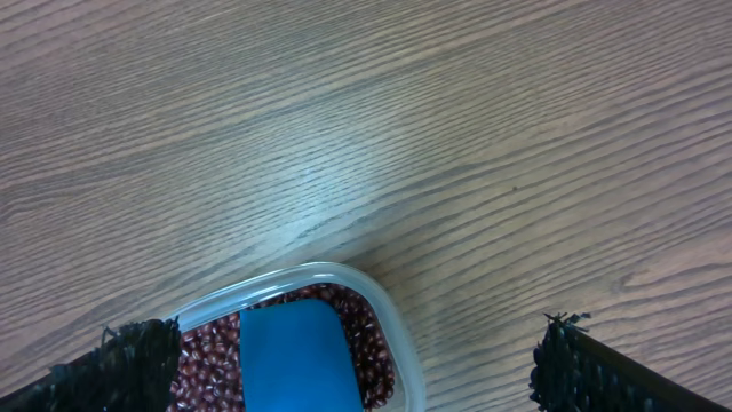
Depth to point (x=532, y=183), please.
=> Approx. 10.8 in
Which one is closer up, point (x=302, y=117) or point (x=60, y=385)?
=> Point (x=60, y=385)
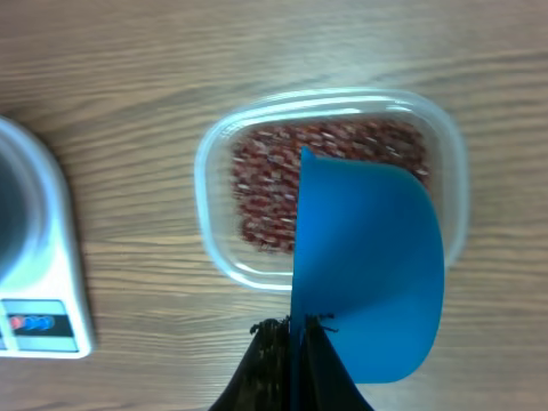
Depth to point (x=305, y=131), please.
=> Approx. 9.7 in
Which one is closer up, point (x=389, y=22) or point (x=9, y=352)?
=> Point (x=389, y=22)
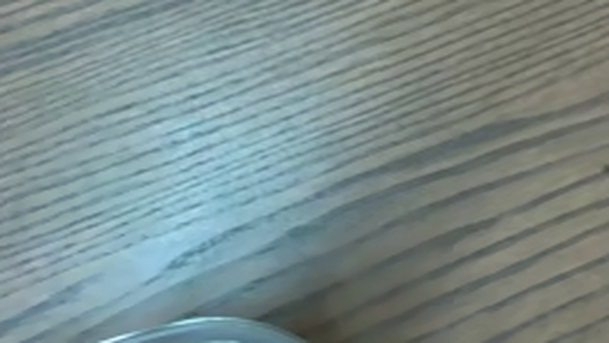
Depth to point (x=438, y=239), please.
=> Approx. 10.6 in
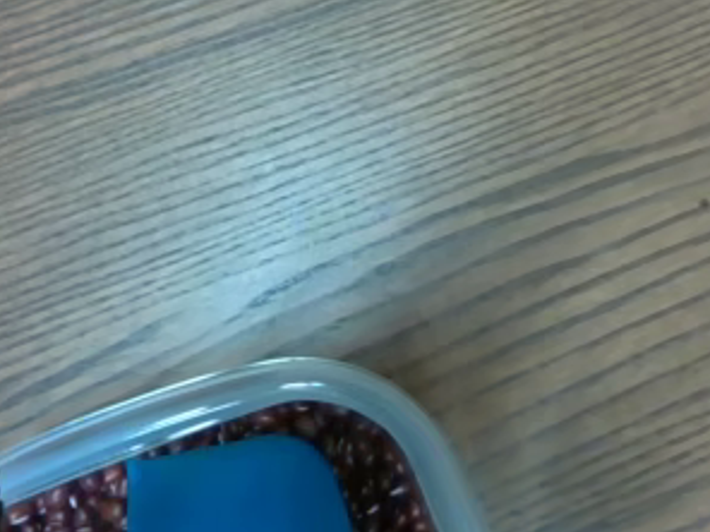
Depth to point (x=363, y=401), please.
=> Approx. 7.8 in
